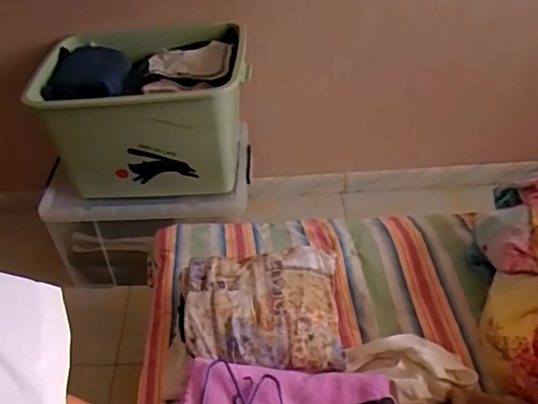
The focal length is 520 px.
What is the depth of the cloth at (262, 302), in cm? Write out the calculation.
Edge pixels: (180, 311), (338, 311)
True size ~ 28.7 cm
Apparent size = 338 - 180 = 158 px
Depth = focal length * true size / apparent size = 520 * 28.7 / 158 = 94.5 cm
